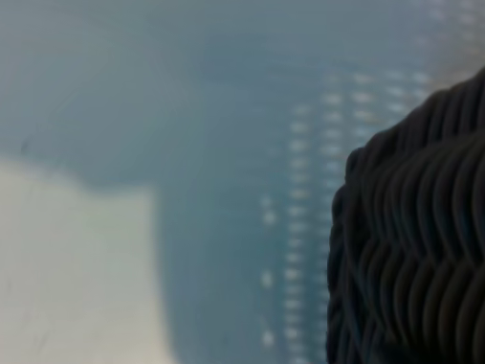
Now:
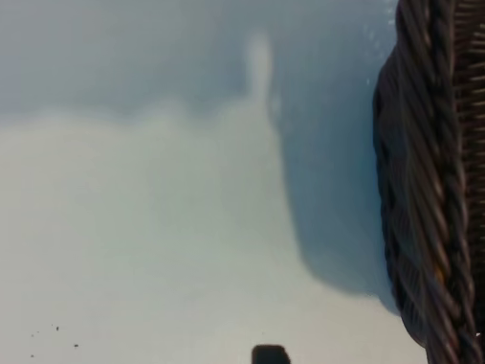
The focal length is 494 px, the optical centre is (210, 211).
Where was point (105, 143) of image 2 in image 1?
out of view
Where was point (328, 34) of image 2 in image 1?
out of view
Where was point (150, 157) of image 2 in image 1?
out of view
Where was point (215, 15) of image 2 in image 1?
out of view
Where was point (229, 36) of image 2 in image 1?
out of view
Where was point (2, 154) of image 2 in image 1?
out of view
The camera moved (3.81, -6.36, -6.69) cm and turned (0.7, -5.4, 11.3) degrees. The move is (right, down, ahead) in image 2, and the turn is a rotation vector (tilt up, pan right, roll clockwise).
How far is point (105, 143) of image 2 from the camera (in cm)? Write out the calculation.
Same point in image 1: out of view, so can't triangulate
Estimated depth ≈ 26.5 cm
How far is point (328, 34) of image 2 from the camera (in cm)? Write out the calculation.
Same point in image 1: out of view, so can't triangulate
Estimated depth ≈ 28.1 cm
